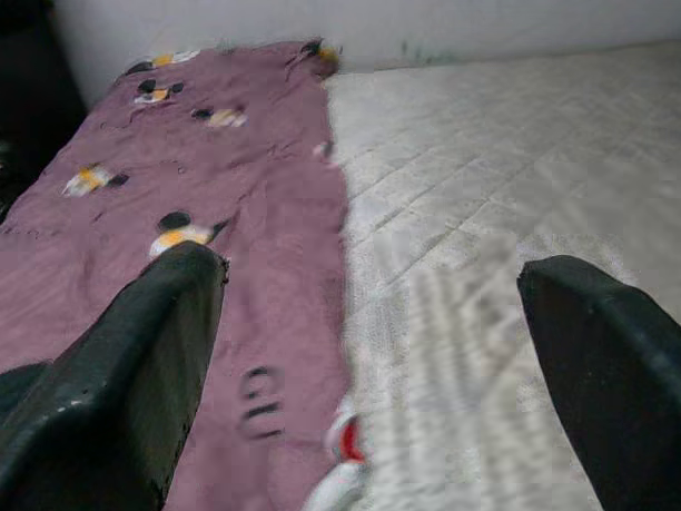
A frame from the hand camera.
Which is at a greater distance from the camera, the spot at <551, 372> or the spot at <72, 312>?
spot at <72, 312>
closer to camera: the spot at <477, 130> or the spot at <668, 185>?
spot at <668, 185>
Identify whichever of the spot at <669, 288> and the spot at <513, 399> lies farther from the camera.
spot at <669, 288>
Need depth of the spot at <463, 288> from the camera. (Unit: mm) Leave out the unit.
627
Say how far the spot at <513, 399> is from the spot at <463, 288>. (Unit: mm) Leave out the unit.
172
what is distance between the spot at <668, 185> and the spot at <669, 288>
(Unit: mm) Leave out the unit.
279
